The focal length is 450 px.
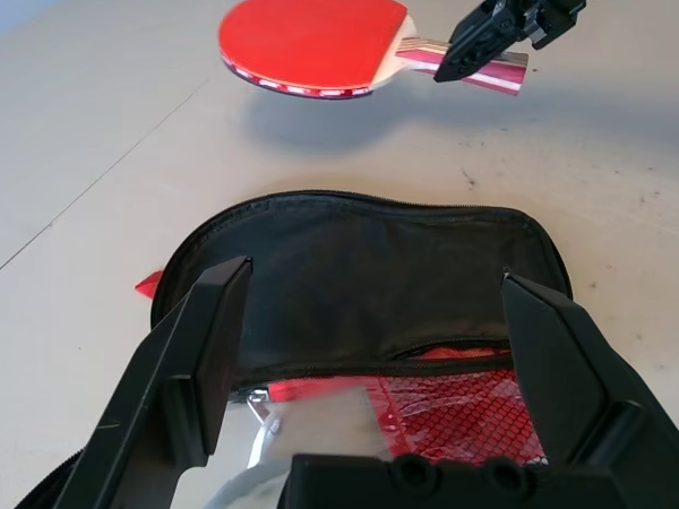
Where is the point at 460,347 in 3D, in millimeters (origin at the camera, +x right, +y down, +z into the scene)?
(70, 54, 258)

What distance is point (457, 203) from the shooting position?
34.5cm

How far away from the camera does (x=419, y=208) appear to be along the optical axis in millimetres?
325

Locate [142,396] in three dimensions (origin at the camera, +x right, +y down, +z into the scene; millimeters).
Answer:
(-33, 24, 74)

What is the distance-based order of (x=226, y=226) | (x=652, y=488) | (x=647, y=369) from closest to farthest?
(x=652, y=488)
(x=647, y=369)
(x=226, y=226)

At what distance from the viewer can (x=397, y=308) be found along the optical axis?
11.14 inches

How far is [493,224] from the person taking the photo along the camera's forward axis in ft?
1.006

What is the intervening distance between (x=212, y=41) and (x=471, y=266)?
0.499m

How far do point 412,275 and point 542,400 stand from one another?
197 millimetres

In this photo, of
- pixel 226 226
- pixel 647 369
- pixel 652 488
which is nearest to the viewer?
pixel 652 488

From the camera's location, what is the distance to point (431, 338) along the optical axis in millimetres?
264

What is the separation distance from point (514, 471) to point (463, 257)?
246mm

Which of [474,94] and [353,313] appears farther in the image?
[474,94]

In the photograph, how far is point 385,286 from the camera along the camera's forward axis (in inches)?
11.60

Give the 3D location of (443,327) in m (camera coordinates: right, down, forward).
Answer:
(0.062, 0.044, 0.268)

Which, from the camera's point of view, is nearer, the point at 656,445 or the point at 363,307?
the point at 656,445

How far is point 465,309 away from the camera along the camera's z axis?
27.4cm

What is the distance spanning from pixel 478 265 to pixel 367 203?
0.302 feet

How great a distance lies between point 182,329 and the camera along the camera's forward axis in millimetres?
90

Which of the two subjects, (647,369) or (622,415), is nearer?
(622,415)

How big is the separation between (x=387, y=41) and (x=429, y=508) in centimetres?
37.5

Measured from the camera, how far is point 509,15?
30.5cm
